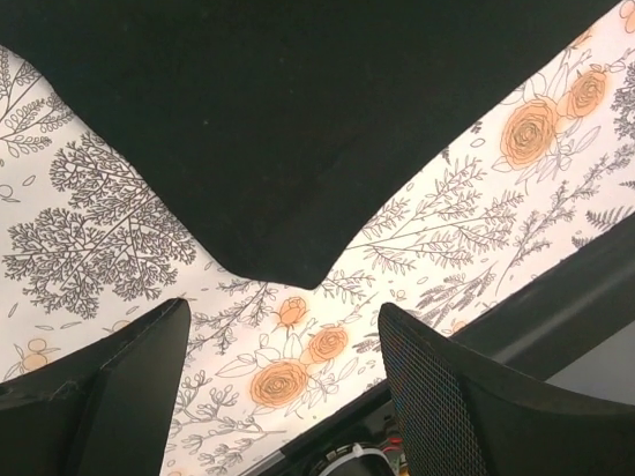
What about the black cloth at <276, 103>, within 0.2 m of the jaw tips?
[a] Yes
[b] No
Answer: [a] Yes
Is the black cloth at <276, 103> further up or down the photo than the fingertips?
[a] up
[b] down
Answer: [a] up
